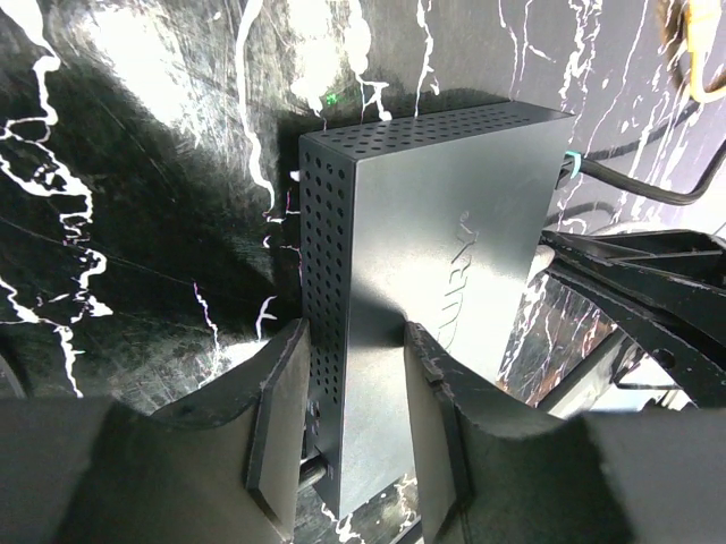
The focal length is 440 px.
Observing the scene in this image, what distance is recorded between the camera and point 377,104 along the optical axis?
12.9cm

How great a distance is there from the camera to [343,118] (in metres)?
0.12

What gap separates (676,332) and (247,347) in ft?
0.57

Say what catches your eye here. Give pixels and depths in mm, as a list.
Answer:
- switch (442, 227): 133 mm

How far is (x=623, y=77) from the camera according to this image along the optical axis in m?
0.22

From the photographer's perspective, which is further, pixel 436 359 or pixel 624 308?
pixel 624 308

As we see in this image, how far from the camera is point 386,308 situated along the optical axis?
0.441 ft

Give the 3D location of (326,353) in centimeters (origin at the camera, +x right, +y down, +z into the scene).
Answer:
(-1.2, 2.5, 14.3)

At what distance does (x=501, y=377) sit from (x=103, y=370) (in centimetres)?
26.0

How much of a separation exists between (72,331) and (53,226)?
0.088ft

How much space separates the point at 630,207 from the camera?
12.37 inches

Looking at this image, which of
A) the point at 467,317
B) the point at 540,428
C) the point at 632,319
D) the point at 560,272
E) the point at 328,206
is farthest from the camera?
the point at 560,272

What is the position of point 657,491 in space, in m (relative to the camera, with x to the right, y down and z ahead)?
(0.020, 0.015, 0.030)

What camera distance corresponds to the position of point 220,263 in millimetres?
120

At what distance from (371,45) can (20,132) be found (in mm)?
83

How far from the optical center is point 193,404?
7.8cm

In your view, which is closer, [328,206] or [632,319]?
[328,206]

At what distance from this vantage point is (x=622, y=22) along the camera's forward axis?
0.19 meters
